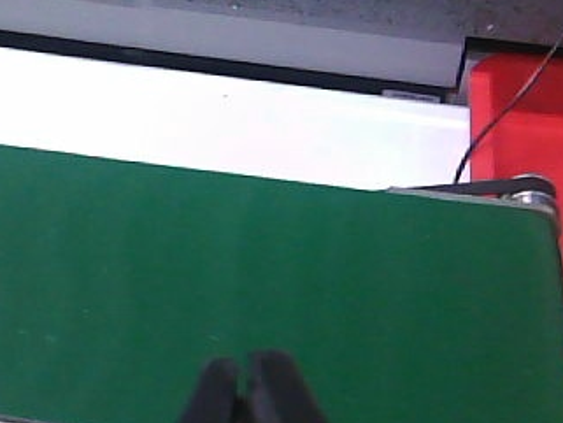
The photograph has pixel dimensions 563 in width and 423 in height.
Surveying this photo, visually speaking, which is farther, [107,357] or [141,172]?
[141,172]

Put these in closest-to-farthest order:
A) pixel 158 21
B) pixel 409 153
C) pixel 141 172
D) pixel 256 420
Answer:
1. pixel 256 420
2. pixel 141 172
3. pixel 409 153
4. pixel 158 21

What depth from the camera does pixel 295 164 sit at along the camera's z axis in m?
0.534

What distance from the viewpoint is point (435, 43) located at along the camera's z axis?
561mm

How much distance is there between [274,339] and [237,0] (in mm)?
284

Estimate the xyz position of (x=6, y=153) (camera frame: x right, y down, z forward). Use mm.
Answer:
(-132, -28, 409)

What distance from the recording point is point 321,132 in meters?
0.560

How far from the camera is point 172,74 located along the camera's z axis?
1.977 feet

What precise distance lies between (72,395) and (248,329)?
0.071 metres

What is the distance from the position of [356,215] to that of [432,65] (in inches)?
8.70

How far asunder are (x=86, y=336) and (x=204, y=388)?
0.792 feet

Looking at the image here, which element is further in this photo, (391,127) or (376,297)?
(391,127)

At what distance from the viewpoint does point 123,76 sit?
1.961 ft

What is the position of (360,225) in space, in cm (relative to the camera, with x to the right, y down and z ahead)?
(3.5, 0.6, 38.5)

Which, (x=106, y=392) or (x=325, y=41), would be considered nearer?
(x=106, y=392)

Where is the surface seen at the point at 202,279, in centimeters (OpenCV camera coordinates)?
(-3.3, 2.8, 35.8)

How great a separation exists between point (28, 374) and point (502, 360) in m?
0.178

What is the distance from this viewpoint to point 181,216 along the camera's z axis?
38.5cm

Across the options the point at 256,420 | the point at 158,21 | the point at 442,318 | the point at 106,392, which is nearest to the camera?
the point at 256,420

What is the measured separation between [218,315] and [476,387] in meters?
0.101

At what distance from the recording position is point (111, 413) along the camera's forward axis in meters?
0.308

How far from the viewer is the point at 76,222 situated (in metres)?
0.379

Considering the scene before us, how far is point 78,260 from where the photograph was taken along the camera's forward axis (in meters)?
0.362
